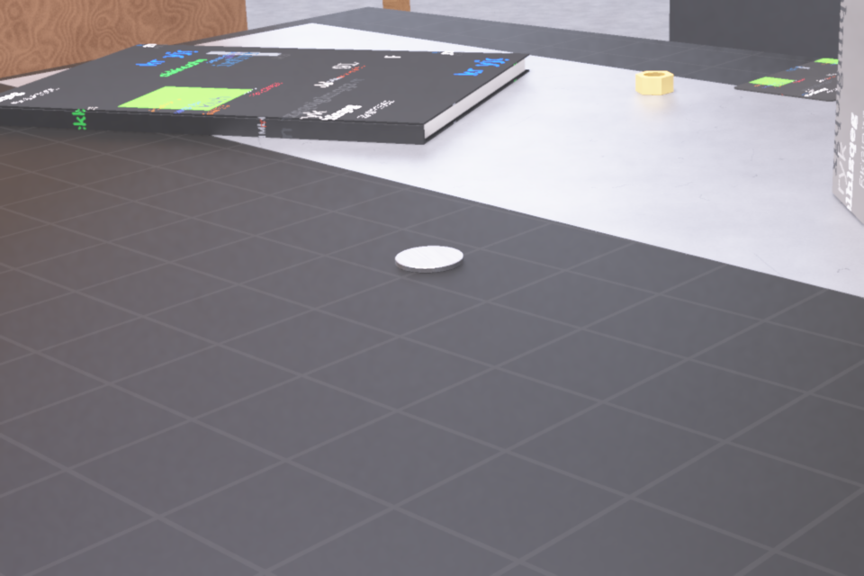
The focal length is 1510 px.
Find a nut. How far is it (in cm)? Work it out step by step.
Location: (654, 83)
Edges: (635, 83), (673, 83)
Apparent size = 673 - 635 = 38 px
True size ~ 1.8 cm
Depth = focal length * true size / apparent size = 1510 * 1.8 / 38 = 71.5 cm
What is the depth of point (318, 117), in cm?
66.6
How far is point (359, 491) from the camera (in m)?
0.344
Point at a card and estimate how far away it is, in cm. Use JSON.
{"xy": [800, 82], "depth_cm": 73.1}
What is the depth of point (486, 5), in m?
5.053
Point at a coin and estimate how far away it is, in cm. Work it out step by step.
Location: (429, 259)
Edges: (395, 259), (463, 259)
Apparent size = 463 - 395 = 68 px
True size ~ 2.2 cm
Depth = focal length * true size / apparent size = 1510 * 2.2 / 68 = 48.9 cm
